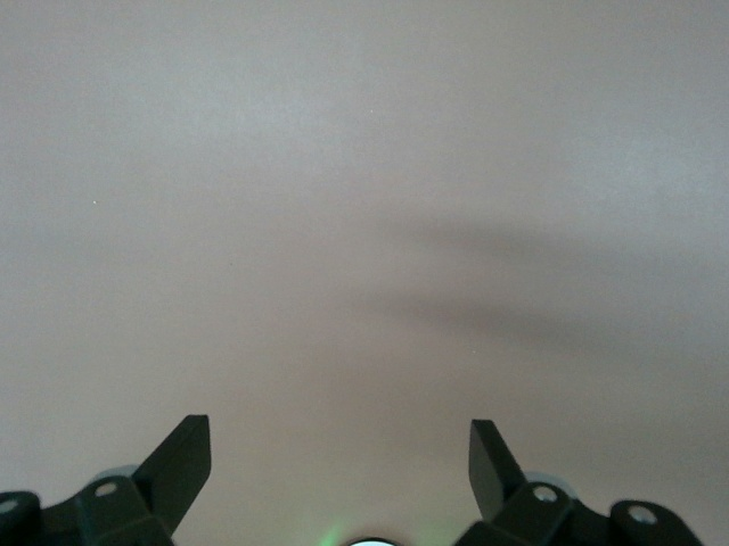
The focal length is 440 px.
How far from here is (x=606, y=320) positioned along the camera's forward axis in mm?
597

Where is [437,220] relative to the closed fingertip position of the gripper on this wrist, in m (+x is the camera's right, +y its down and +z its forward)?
(0.101, -0.138, 0.411)

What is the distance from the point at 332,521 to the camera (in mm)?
696

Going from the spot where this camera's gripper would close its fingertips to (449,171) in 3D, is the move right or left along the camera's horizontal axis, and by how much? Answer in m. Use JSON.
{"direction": "right", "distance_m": 0.114}

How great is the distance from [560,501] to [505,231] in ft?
1.654

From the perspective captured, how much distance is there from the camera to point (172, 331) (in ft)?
2.066

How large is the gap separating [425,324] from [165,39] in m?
0.492

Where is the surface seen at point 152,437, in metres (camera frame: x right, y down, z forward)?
(-0.332, 0.245, 0.674)

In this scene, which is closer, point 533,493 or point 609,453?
point 533,493

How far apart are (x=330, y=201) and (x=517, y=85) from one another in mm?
270

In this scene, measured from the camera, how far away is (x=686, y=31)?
511 mm

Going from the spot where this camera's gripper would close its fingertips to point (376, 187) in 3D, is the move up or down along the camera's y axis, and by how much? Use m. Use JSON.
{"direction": "up", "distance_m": 0.179}

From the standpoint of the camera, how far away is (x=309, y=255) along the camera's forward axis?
0.594 metres

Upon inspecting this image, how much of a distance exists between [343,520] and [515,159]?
0.596 meters

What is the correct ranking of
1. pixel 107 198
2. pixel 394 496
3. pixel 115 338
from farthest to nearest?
pixel 394 496 > pixel 115 338 > pixel 107 198

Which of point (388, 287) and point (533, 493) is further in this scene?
point (388, 287)

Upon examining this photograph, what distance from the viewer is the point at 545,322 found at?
0.601 m

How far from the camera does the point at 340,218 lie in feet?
1.906

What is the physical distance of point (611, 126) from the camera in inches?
21.22

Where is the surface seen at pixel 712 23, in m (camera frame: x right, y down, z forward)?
(0.398, -0.295, 0.509)

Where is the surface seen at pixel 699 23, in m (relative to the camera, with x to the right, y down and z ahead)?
(0.384, -0.295, 0.509)

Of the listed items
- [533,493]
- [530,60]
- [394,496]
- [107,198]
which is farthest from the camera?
[394,496]

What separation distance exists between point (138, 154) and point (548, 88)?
52.5cm

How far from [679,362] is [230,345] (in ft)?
2.062

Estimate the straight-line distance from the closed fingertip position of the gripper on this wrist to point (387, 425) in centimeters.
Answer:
51.2

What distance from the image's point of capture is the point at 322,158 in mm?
564
